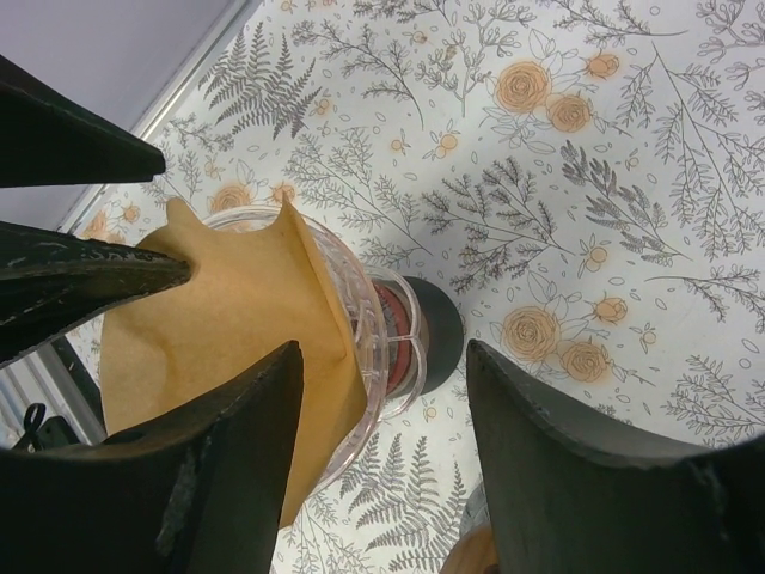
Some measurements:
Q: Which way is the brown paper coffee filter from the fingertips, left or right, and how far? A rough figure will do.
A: Left: 4 centimetres.
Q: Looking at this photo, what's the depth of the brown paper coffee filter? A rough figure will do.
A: Approx. 16 centimetres.
